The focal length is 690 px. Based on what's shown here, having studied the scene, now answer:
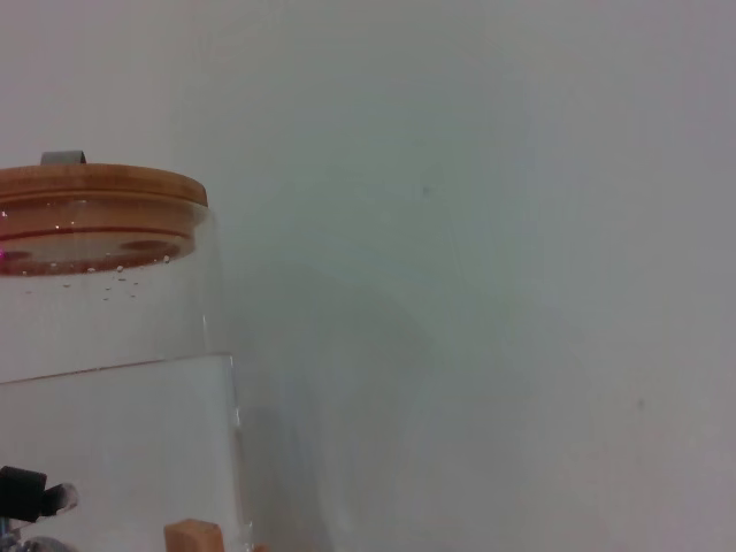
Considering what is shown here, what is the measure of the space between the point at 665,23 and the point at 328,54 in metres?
0.230

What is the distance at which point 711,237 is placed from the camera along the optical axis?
15.40 inches

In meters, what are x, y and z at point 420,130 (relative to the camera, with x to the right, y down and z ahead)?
(0.030, -0.102, 0.477)

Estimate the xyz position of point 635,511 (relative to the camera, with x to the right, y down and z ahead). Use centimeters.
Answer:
(15.0, 13.4, 40.6)

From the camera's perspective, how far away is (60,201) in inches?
14.08

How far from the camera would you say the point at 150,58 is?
60.0cm

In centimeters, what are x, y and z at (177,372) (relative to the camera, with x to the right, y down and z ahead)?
(-10.6, 5.0, 37.4)

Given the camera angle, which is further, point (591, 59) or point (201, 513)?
point (591, 59)

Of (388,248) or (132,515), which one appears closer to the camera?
(132,515)

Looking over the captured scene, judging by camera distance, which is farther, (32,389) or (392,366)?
(392,366)

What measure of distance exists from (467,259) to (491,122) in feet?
0.296

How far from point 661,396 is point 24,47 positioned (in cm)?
64.4

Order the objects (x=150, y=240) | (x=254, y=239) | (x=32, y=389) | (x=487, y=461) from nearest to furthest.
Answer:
(x=32, y=389)
(x=150, y=240)
(x=487, y=461)
(x=254, y=239)

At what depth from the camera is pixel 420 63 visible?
480mm

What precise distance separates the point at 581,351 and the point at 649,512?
0.320 feet

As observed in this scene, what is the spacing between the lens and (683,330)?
0.396m

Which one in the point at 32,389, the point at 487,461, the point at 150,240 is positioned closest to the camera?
the point at 32,389

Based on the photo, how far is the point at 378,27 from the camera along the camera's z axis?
1.635 feet

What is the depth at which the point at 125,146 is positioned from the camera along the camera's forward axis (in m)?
0.609

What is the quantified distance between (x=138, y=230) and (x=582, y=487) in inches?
11.72

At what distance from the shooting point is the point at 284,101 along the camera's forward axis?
20.95 inches

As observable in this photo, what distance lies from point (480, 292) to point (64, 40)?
469 mm

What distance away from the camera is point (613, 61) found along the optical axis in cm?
42.0
